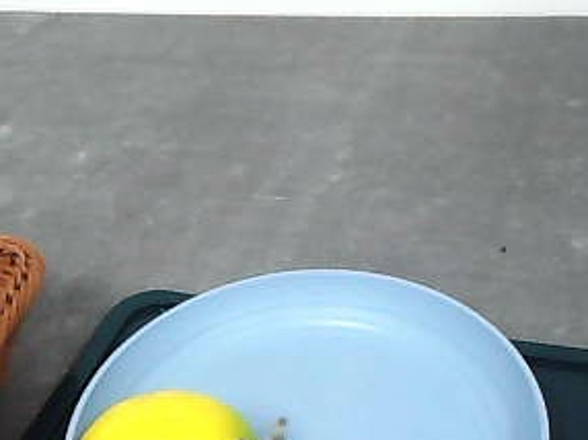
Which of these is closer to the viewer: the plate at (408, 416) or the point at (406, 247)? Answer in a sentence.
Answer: For the plate at (408, 416) versus the point at (406, 247), closer to the camera is the plate at (408, 416).
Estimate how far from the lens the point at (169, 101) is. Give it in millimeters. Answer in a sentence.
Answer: The camera sees the point at (169, 101) at a depth of 692 mm.
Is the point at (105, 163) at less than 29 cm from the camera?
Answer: no
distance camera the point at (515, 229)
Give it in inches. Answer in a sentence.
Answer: Relative to the camera, the point at (515, 229) sits at a depth of 20.5 in.
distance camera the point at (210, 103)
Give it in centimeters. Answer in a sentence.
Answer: The range from the camera to the point at (210, 103) is 68.1 cm.
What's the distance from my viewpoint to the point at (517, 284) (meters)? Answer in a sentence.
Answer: From the lens, the point at (517, 284) is about 0.482 m away.
